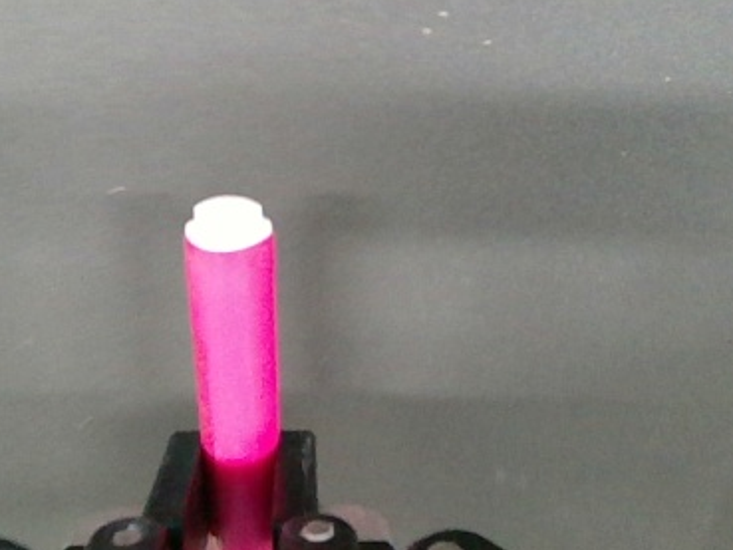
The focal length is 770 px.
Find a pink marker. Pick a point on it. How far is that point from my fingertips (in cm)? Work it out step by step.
Where the fingertips would meet: pixel (243, 511), depth: about 16.4 cm
Pink marker: pixel (231, 251), depth: about 13.1 cm
Ahead = object depth - fingertip depth = 13.1 - 16.4 = -3.3 cm
Right of the fingertips: about 0.0 cm
Down from the fingertips: about -5.7 cm
Distance = sqrt(ahead^2 + right^2 + down^2) = sqrt((-3.3)^2 + 0.0^2 + (-5.7)^2) = 6.6 cm
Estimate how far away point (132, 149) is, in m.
0.17
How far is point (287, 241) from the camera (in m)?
0.18
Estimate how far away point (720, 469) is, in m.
0.20
